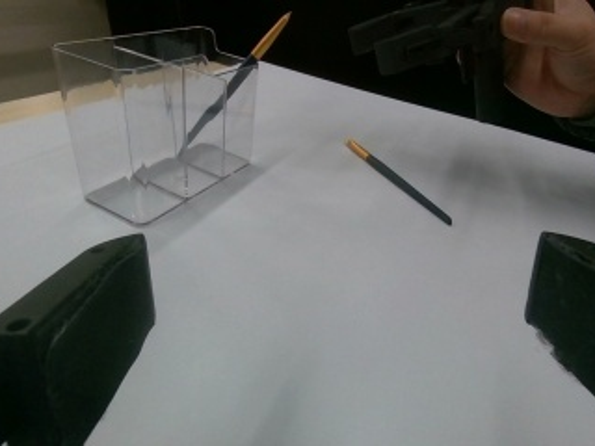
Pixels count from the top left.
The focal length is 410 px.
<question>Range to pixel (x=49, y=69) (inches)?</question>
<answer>56.6in.</answer>
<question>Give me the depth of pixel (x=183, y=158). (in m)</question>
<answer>0.269m.</answer>
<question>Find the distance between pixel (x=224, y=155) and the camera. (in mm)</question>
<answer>309mm.</answer>
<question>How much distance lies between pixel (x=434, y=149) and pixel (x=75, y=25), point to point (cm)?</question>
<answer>152.5cm.</answer>
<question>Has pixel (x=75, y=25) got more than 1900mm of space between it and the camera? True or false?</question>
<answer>False.</answer>
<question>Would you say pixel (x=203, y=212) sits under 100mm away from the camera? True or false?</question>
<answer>False.</answer>
